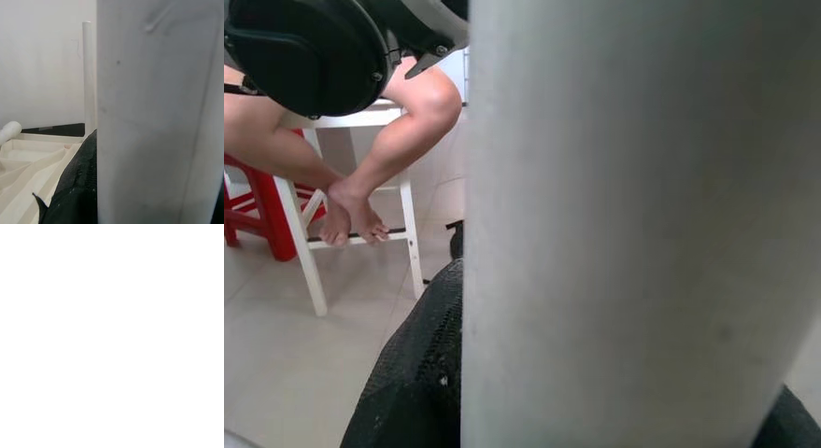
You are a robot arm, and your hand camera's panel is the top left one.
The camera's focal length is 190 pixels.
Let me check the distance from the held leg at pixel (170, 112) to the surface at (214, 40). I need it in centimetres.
2.1 centimetres.
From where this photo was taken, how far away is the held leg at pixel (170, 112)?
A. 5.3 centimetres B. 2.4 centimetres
A.
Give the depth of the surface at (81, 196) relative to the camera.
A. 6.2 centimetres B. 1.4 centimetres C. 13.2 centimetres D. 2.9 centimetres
A.
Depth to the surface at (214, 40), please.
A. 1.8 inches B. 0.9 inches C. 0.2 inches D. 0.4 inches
A.
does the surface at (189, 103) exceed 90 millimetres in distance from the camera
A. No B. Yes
A.
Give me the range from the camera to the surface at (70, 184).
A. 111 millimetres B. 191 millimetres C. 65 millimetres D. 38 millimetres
C.
